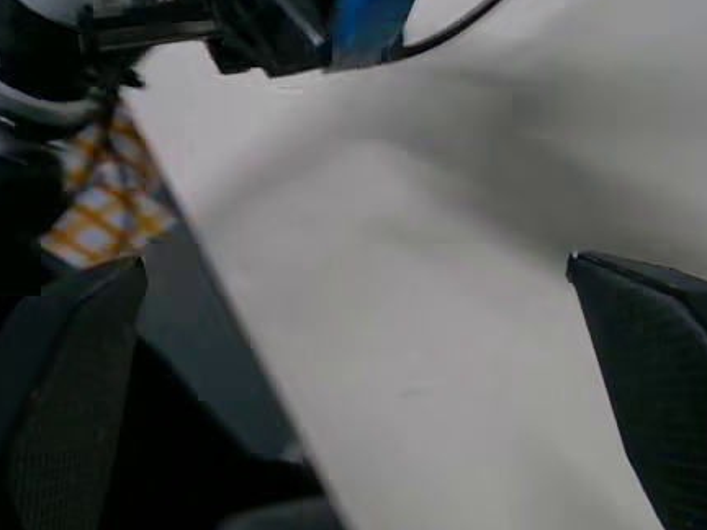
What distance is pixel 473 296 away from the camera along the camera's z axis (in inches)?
9.24

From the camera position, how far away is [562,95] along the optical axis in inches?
10.49

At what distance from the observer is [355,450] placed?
0.745 feet

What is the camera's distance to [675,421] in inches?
3.12

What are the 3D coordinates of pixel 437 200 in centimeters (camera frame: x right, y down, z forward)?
(3.5, -2.7, 27.2)

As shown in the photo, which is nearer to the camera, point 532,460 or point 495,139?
point 532,460

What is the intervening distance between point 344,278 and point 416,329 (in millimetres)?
49

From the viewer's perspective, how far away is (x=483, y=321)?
0.742 ft

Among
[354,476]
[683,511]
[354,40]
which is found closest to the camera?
[683,511]

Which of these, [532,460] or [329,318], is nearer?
[532,460]

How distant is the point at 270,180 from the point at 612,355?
0.276m

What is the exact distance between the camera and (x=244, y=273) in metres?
0.322

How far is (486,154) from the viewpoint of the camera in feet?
0.886

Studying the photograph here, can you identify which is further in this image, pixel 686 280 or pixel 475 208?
pixel 475 208

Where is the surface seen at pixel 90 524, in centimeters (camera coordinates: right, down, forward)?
(-3.0, 3.0, 7.3)

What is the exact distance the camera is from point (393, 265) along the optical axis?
26.6 cm

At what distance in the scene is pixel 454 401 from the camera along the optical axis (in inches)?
8.42

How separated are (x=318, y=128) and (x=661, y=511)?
29.1 cm

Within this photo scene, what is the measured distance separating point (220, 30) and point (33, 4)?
0.407 ft

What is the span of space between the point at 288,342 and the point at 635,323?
7.96 inches

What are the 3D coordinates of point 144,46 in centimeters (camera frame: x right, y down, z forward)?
(-6.7, -7.0, 19.8)

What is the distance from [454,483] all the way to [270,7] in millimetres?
143

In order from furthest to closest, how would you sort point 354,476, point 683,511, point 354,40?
point 354,476 > point 354,40 > point 683,511
